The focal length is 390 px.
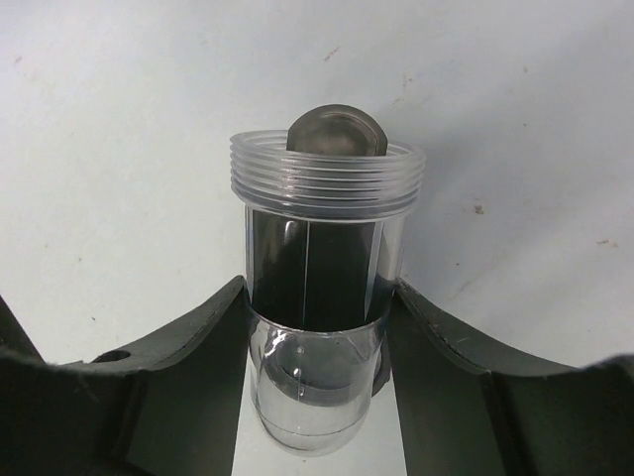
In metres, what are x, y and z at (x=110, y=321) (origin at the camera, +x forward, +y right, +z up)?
(0.228, -0.123, -0.052)

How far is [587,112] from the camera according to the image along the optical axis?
18.4 centimetres

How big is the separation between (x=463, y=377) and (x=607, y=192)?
0.169 metres

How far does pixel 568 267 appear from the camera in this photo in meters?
0.189

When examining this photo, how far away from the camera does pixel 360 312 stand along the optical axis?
125mm

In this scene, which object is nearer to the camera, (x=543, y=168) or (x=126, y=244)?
(x=543, y=168)

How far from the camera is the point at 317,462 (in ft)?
0.695

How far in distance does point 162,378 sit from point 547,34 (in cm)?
21.7

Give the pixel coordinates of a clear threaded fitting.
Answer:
(327,178)

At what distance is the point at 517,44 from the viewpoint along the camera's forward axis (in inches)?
7.37

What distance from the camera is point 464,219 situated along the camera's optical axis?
0.640ft

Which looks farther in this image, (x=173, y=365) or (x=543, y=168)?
(x=543, y=168)

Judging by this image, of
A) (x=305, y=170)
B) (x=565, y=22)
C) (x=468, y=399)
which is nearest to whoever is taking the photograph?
(x=468, y=399)

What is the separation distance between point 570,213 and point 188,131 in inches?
7.92

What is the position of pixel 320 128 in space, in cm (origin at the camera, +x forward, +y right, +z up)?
(12.1, 0.0, 3.3)

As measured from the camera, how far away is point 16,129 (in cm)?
23.0

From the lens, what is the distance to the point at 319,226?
0.369ft

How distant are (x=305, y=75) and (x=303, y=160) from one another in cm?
11.4
